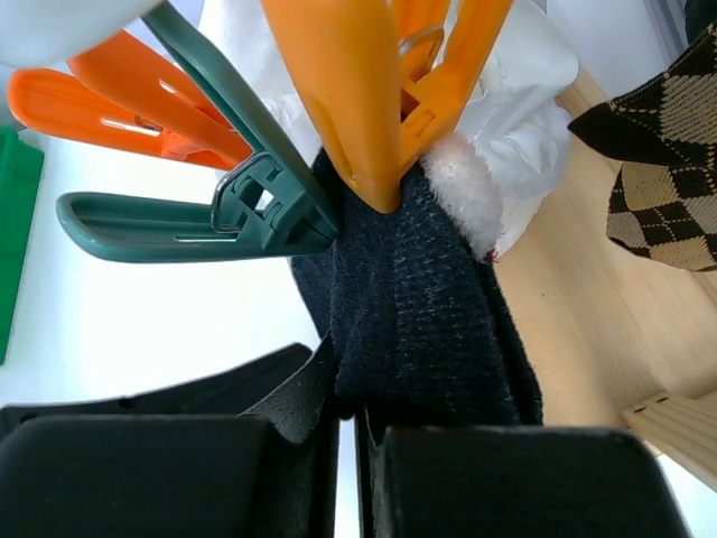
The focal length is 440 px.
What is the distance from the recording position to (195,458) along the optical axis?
0.032m

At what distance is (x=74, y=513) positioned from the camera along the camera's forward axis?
0.099 feet

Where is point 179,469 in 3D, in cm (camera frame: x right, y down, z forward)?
(-1.3, 1.4, 3.2)

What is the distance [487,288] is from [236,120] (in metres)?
0.056

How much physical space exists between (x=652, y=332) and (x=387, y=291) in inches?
16.84

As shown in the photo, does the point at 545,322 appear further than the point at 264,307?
No

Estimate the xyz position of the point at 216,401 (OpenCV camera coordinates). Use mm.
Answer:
(-60, 55, 186)

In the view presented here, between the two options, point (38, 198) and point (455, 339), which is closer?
point (455, 339)

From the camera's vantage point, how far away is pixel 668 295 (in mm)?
412

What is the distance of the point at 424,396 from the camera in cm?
8.2

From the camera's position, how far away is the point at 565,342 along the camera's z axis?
0.434m

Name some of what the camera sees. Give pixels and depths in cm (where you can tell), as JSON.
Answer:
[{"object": "orange clip", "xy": [359, 90], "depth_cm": 6.0}, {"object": "plain sock", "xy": [415, 303], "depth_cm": 8.3}, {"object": "argyle sock", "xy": [661, 191]}, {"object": "teal clip", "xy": [213, 213]}]

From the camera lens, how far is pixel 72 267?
2.113 ft

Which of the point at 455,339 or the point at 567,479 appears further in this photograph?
the point at 455,339

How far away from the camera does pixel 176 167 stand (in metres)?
0.609

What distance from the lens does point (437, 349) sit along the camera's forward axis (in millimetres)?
80

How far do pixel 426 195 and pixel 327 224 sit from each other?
1.12 inches

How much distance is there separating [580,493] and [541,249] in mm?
455
